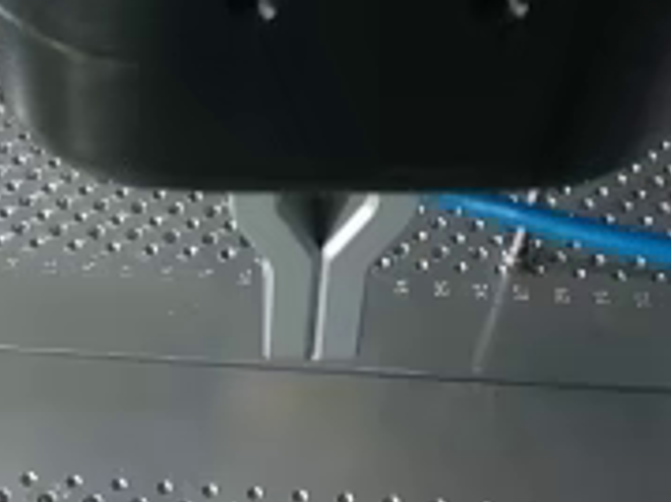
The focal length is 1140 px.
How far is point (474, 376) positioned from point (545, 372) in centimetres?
3.4

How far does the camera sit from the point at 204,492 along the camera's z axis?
0.495 m

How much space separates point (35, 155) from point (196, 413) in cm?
20.0

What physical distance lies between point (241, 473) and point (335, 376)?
0.229 feet

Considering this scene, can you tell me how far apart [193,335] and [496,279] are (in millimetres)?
159

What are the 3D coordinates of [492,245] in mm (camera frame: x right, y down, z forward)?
(82, -3, 606)

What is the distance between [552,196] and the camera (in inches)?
24.95

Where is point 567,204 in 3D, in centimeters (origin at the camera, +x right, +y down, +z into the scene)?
(12.5, -2.5, 63.3)

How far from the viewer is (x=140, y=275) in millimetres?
571

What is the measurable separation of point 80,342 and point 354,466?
14.5 cm

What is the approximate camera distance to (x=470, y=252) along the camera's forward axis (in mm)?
602

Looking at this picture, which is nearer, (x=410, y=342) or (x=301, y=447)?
(x=301, y=447)

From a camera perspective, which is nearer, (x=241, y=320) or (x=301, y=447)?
(x=301, y=447)

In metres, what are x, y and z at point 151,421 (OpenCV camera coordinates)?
(-0.084, 0.078, 0.514)

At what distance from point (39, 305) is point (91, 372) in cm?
5.0

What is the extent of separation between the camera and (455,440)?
524 millimetres

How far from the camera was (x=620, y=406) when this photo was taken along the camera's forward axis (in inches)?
21.43

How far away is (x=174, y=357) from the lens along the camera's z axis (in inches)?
21.20

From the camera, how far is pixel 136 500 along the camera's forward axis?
487 mm

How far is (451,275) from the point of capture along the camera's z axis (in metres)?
0.590
